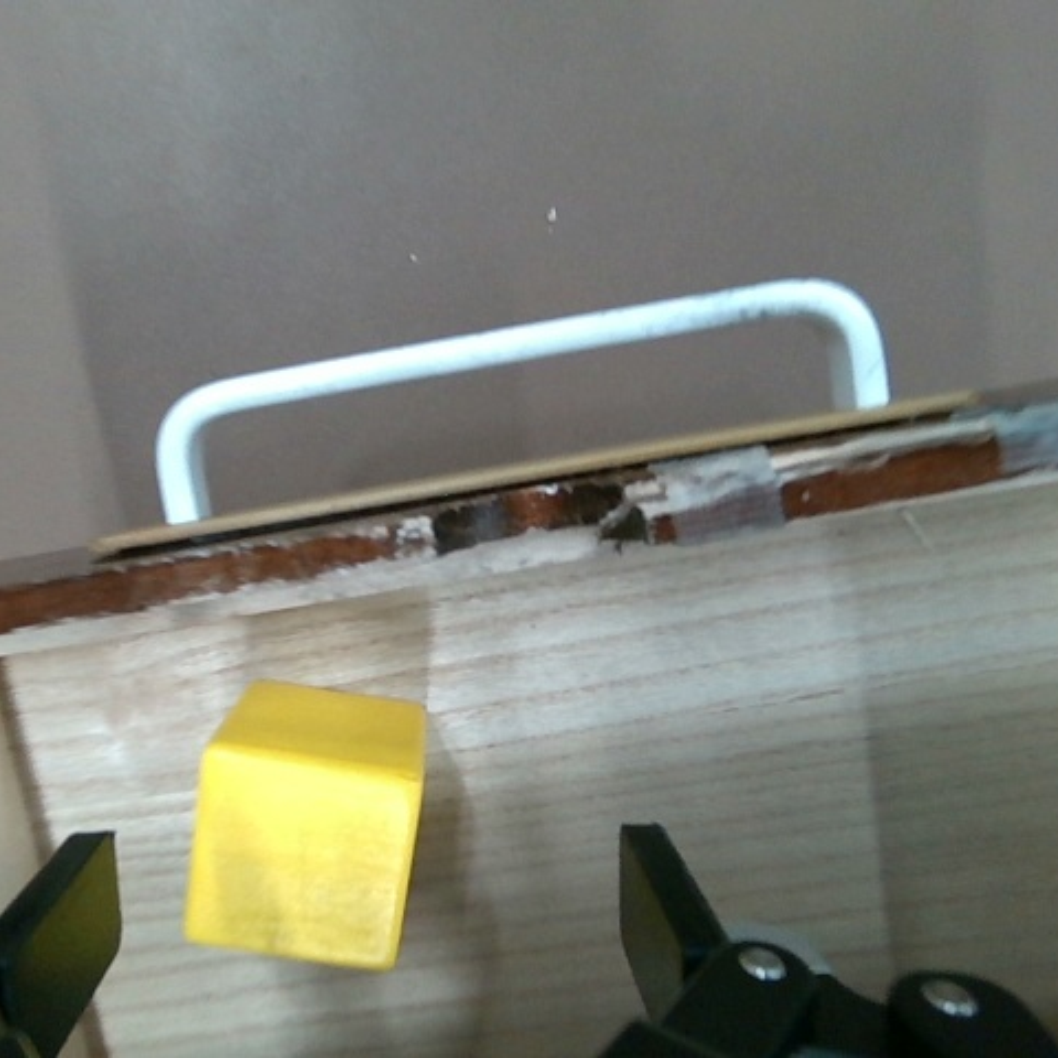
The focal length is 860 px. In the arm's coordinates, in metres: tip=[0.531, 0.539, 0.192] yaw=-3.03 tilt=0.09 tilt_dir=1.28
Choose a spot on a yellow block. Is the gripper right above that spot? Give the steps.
Yellow block: pixel (311, 772)
Going straight down, the gripper lands at: (378, 790)
Gap right in the image ≈ -0.015 m
Gap up in the image ≈ 0.004 m
Image right, in the arm's axes = (cos(yaw), sin(yaw)) = (cos(-3.03), sin(-3.03)) = (-0.994, -0.111)
Image up, in the arm's axes = (-sin(yaw), cos(yaw)) = (0.111, -0.994)
Move = gap right × image right + gap up × image up = -0.015 × (-0.994, -0.111) + 0.004 × (0.111, -0.994) = (0.015, -0.002) m
Goal = tip + move = (0.531, 0.539) + (0.015, -0.002) = (0.546, 0.537) m
Distance to move = √(0.015² + (-0.002)²) = 0.015 m
Lined up (within 0.02 m)? 0.015 < 0.02, so yes
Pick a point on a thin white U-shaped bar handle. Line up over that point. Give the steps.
Thin white U-shaped bar handle: pixel (825, 303)
Going straight down, the gripper lands at: (378, 790)
Gap right in the image ≈ 0.098 m
Gap up in the image ≈ 0.102 m
Image right, in the arm's axes = (cos(yaw), sin(yaw)) = (cos(-3.03), sin(-3.03)) = (-0.994, -0.111)
Image up, in the arm's axes = (-sin(yaw), cos(yaw)) = (0.111, -0.994)
Move = gap right × image right + gap up × image up = 0.098 × (-0.994, -0.111) + 0.102 × (0.111, -0.994) = (-0.086, -0.112) m
Goal = tip + move = (0.531, 0.539) + (-0.086, -0.112) = (0.445, 0.427) m
Distance to move = √((-0.086)² + (-0.112)²) = 0.141 m
Lined up before the move (within 0.02 m)? 0.141 ≥ 0.02, so no
